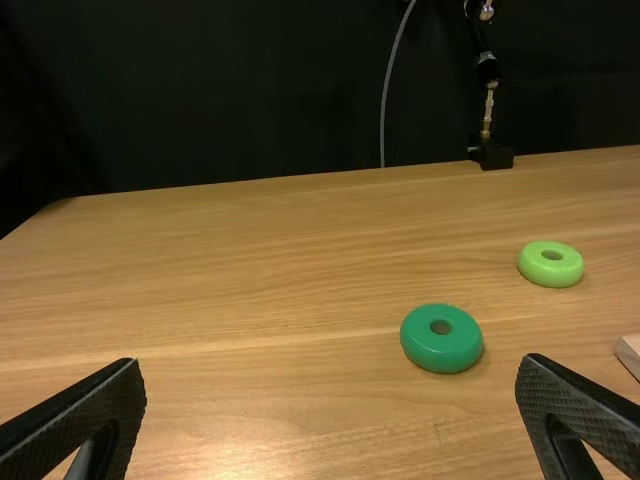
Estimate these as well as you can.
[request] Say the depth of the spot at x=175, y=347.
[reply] 31.2cm
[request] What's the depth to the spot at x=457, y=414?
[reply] 24.2cm
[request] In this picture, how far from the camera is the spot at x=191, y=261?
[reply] 42.2cm
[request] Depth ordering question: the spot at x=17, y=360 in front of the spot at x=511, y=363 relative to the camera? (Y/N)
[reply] N
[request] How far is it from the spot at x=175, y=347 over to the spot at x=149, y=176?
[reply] 46.9cm
